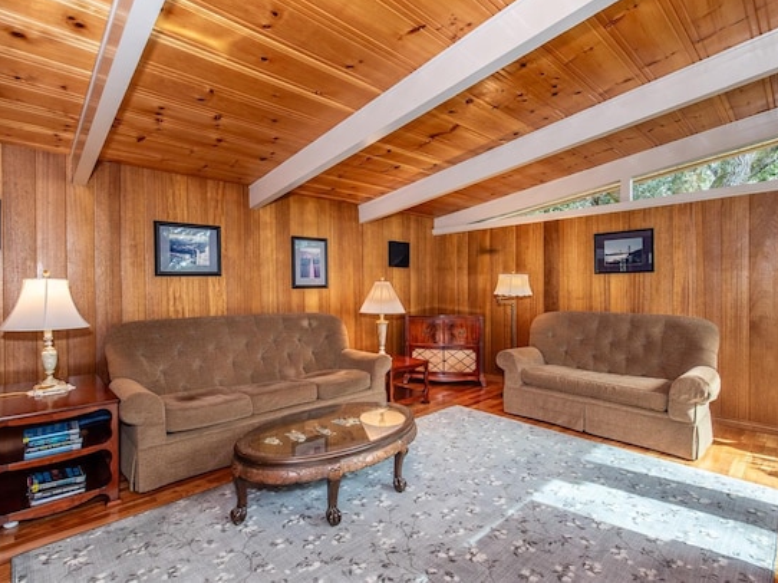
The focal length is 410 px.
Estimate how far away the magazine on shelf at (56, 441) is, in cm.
231.2
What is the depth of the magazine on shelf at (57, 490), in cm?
230.9
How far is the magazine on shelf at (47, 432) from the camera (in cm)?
235.2
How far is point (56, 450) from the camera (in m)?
2.297
